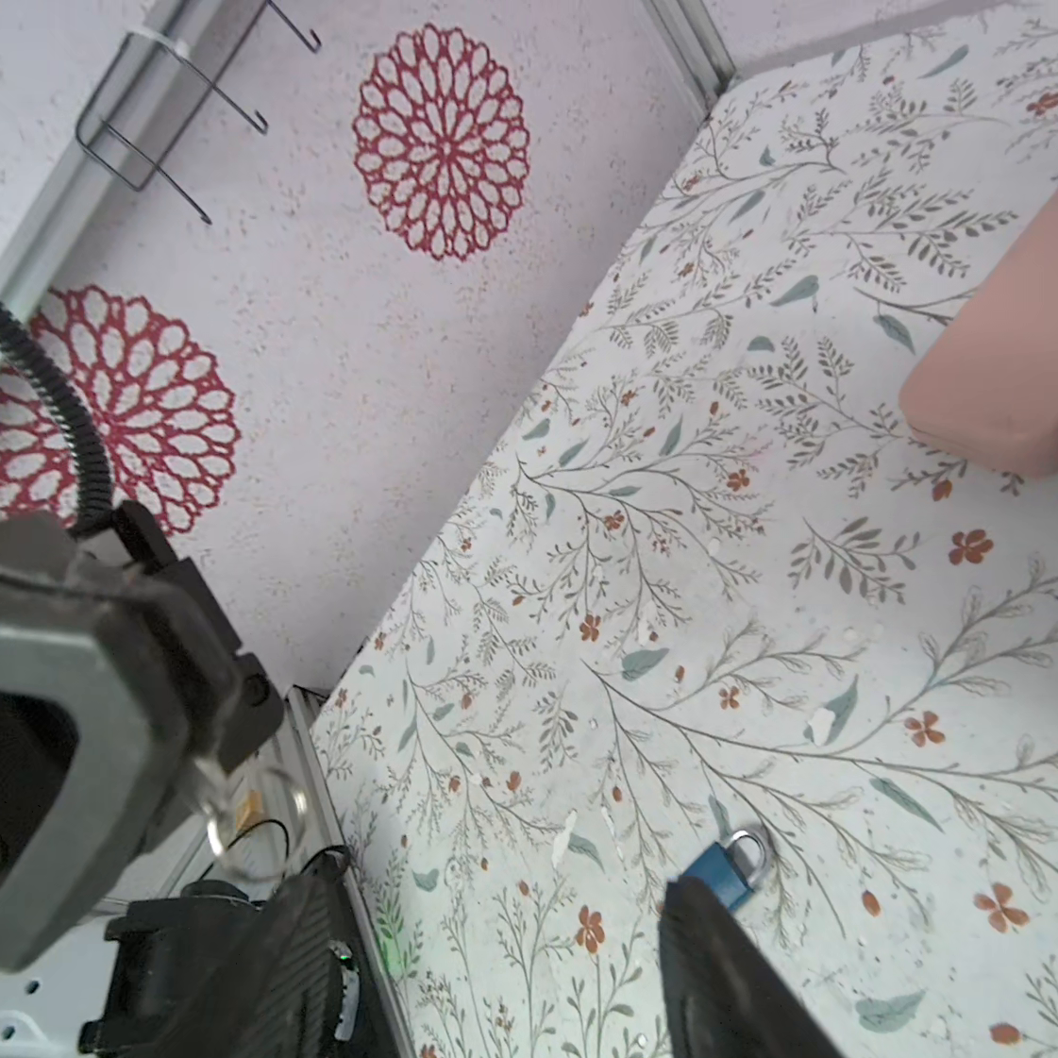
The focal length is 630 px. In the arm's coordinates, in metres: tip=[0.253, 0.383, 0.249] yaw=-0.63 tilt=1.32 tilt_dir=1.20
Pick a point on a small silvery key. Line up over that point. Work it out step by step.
Small silvery key: pixel (214, 777)
Spot straight below the gripper: (959, 1056)
Gap right in the picture ≈ -0.013 m
Gap up in the picture ≈ 0.011 m
Picture right, in the arm's axes = (cos(yaw), sin(yaw)) = (cos(-0.63), sin(-0.63)) = (0.808, -0.589)
Picture up, in the arm's axes = (-sin(yaw), cos(yaw)) = (0.589, 0.808)
Move = gap right * picture right + gap up * picture up = -0.013 * (0.808, -0.589) + 0.011 * (0.589, 0.808) = (-0.004, 0.017) m
Goal = tip + move = (0.253, 0.383) + (-0.004, 0.017) = (0.249, 0.400) m
Length of the move = sqrt((-0.004)^2 + 0.017^2) = 0.017 m
Lined up before moving (within 0.02 m)? 0.017 < 0.02, so yes
